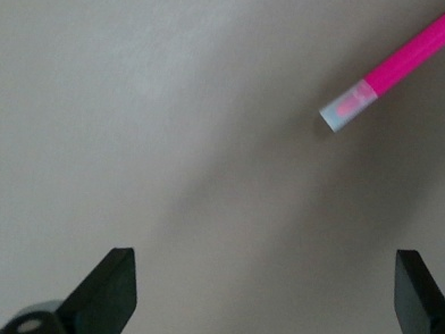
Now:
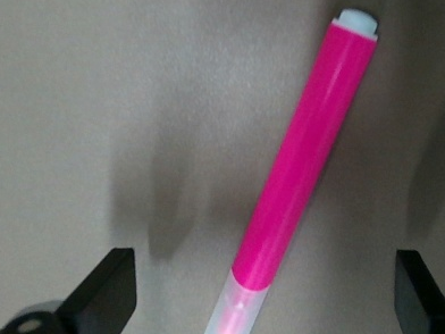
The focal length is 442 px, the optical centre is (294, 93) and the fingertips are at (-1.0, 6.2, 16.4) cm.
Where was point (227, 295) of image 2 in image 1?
[355, 91]
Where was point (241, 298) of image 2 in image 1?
[364, 93]
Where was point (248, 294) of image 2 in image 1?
[369, 92]
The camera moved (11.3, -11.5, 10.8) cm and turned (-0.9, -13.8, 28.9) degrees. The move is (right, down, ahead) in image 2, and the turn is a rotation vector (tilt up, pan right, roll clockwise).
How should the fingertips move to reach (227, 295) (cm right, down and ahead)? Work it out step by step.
Same point in image 1: (355, 91)
Lens distortion: small
With the camera's turn undone = (355, 91) rotated by (0.9, 13.8, -28.9) degrees = (454, 25)
Shift in y = 25 − 295 = -270 px
Pixels from centre = 25 − 93 = -68 px
Depth = (focal length × move down − pixels from centre × move ahead) ÷ shift = (442 × (-11.5) − (-68) × 10.8) ÷ (-270) = (-5083 − (-734.4)) ÷ (-270) = -4348.6 ÷ (-270) = 16.1 cm
Right of the camera = (x − centre x) × depth ÷ focal length = (227 − 294) × 16.1 ÷ 442 = -2.4 cm
Down from the camera = (y − centre y) × depth ÷ focal length = (295 − 93) × 16.1 ÷ 442 = 7.4 cm
Offset = (right, down, depth) − fingertips = (-2.4, 7.4, 16.1) − (-1.0, 6.2, 16.4) = (-1.4, 1.2, -0.3) cm
Between the fingers? maybe
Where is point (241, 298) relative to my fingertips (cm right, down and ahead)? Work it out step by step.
Same point in image 1: (364, 93)
Lens distortion: small
With the camera's turn undone = (364, 93) rotated by (0.9, 13.8, -28.9) degrees = (464, 22)
Shift in y = 22 − 298 = -276 px
Pixels from centre = 22 − 93 = -71 px
Depth = (focal length × move down − pixels from centre × move ahead) ÷ shift = (442 × (-11.5) − (-71) × 10.8) ÷ (-276) = (-5083 − (-766.8)) ÷ (-276) = -4316.2 ÷ (-276) = 15.6 cm
Right of the camera = (x − centre x) × depth ÷ focal length = (241 − 294) × 15.6 ÷ 442 = -1.9 cm
Down from the camera = (y − centre y) × depth ÷ focal length = (298 − 93) × 15.6 ÷ 442 = 7.2 cm
Offset = (right, down, depth) − fingertips = (-1.9, 7.2, 15.6) − (-1.0, 6.2, 16.4) = (-0.9, 1.0, -0.8) cm
Between the fingers? yes
